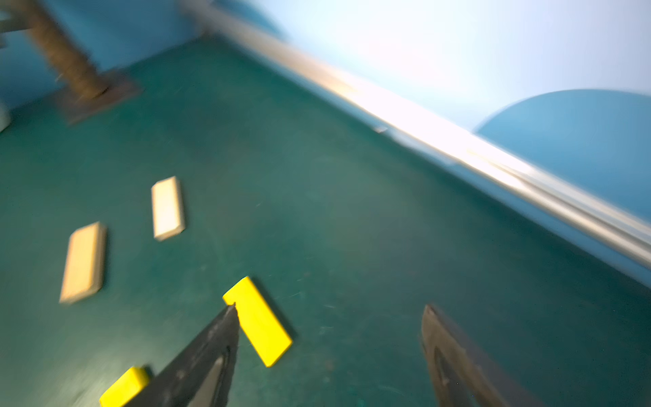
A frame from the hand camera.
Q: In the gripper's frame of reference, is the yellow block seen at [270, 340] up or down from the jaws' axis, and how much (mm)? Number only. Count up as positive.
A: -166
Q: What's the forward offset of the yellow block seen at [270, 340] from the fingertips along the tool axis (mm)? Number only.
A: 104
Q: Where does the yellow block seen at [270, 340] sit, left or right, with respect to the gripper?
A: left
